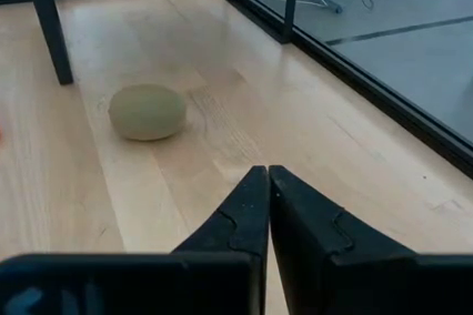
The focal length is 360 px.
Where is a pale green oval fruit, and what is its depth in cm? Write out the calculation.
Position in the image: (148, 107)
Edge pixels: (109, 112), (185, 112)
Size in pixels = 185 - 109 = 76 px
True size ~ 7.0 cm
Distance from the camera = focal length * true size / size in pixels = 360 * 7.0 / 76 = 33.2 cm
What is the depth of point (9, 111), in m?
0.375
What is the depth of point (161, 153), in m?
0.333
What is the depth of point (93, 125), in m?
0.360
